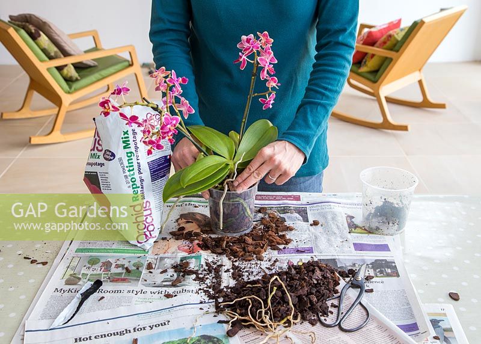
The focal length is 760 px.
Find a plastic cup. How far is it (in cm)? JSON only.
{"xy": [386, 199], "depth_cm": 172.8}
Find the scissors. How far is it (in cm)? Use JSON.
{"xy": [358, 301], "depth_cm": 151.5}
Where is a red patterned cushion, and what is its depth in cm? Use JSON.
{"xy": [374, 37], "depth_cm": 414.1}
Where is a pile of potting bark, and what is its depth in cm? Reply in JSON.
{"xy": [253, 248], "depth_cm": 167.4}
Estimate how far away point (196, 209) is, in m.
1.85
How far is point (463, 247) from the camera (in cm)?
172.4
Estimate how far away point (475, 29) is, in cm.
535.3
